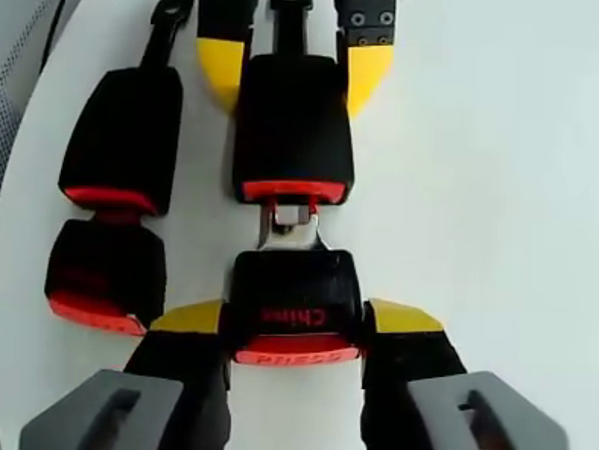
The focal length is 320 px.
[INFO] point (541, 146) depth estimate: 17.3 cm
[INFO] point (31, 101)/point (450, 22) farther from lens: point (450, 22)
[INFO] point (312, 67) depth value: 13.4 cm
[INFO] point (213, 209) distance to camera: 14.2 cm
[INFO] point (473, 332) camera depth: 13.9 cm
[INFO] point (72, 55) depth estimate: 15.8 cm
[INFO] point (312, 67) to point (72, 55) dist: 17.0 cm
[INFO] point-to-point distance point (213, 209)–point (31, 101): 15.6 cm
